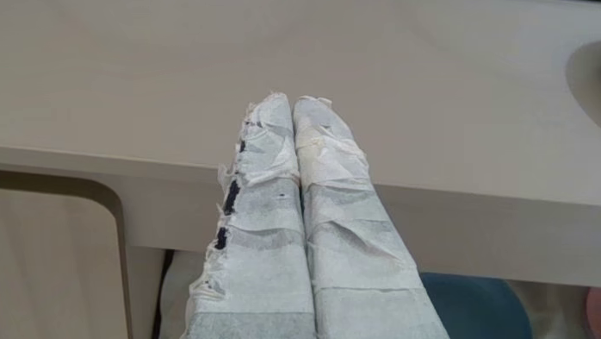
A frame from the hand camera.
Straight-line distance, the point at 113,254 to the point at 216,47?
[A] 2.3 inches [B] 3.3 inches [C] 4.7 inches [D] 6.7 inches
[D]
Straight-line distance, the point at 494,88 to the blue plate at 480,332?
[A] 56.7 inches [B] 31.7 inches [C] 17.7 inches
[C]
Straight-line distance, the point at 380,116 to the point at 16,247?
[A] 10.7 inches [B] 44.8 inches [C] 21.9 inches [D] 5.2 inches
[A]
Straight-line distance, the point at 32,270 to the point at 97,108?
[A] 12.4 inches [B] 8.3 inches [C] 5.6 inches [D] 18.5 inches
[C]
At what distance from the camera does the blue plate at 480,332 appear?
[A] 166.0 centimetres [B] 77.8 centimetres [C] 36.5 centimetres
[B]
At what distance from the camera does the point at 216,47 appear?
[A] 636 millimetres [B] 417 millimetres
[B]
